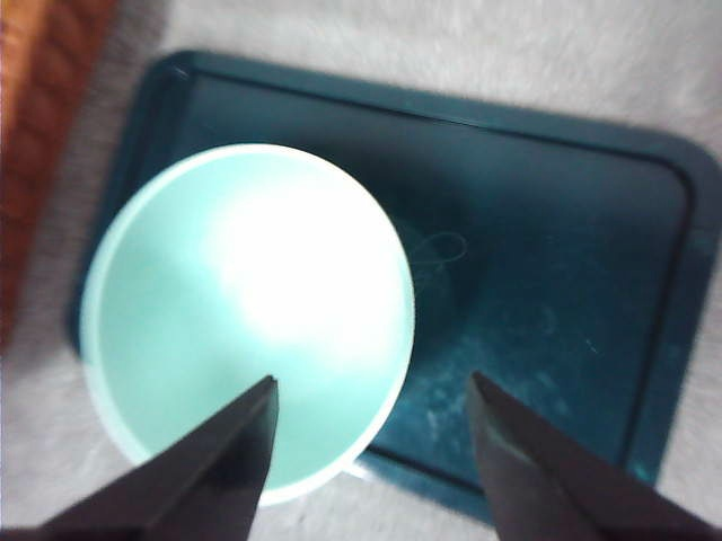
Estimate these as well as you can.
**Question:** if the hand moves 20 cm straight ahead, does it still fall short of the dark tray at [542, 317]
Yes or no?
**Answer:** no

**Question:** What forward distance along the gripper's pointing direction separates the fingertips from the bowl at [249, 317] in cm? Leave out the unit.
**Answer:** 9.8

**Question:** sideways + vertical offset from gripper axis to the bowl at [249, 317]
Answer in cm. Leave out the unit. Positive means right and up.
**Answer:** -5.4, -2.9

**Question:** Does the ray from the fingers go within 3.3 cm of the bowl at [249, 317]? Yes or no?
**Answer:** no

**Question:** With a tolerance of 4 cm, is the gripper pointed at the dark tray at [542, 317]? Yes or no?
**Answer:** no

